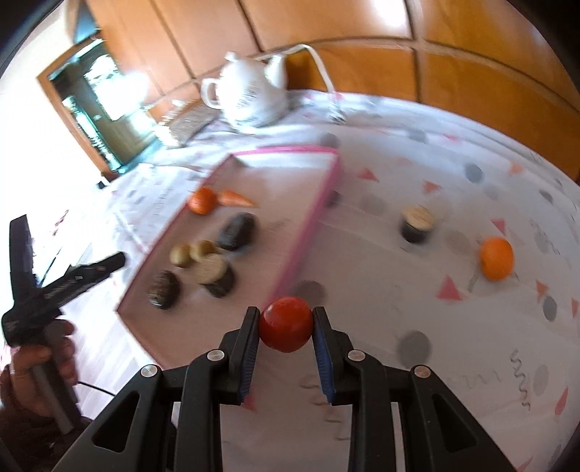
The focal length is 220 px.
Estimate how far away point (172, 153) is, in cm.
56.1
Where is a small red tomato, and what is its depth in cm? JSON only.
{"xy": [286, 329], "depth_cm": 10.3}
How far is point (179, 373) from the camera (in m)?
0.070
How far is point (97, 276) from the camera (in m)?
0.160
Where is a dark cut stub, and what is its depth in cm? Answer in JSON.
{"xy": [417, 223], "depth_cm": 17.9}
